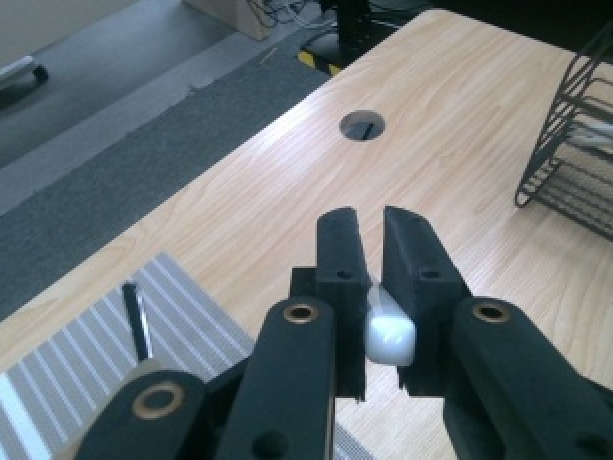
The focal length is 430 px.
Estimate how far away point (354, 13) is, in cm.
146.7
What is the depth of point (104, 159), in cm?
137.1
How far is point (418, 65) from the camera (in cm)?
52.8
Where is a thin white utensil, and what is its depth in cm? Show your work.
Location: (390, 331)
Edges: (388, 364), (394, 298)
Size in the image = √((394 − 388)² + (364 − 298)²) = 66 px
Actual size ≈ 1.3 cm
Depth = focal length × actual size ÷ size in the image = 430 × 1.3 ÷ 66 = 8.5 cm
